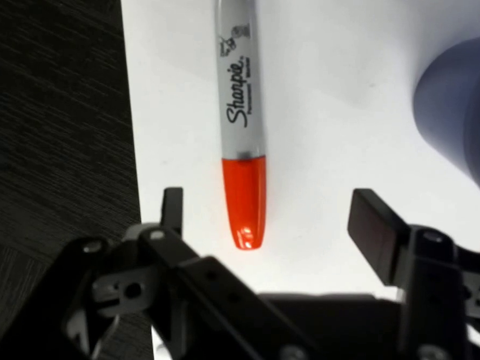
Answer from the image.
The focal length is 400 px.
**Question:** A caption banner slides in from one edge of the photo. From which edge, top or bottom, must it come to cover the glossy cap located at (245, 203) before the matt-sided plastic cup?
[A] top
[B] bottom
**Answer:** B

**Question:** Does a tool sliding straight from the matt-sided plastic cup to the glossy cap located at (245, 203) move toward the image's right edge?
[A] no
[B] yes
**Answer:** A

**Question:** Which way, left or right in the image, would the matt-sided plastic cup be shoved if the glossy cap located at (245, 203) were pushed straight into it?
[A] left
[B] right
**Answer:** B

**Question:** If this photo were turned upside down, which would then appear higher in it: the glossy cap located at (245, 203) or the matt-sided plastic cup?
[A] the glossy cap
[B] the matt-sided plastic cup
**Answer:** A

